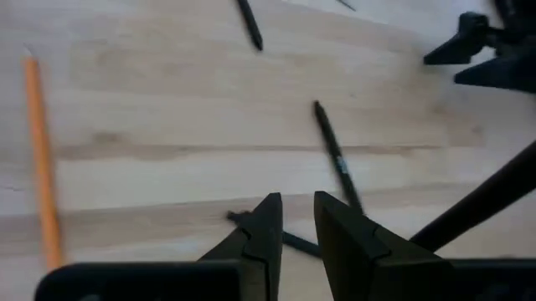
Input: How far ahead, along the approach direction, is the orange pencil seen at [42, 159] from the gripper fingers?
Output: 7.9 cm
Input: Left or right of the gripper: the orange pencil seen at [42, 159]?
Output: left
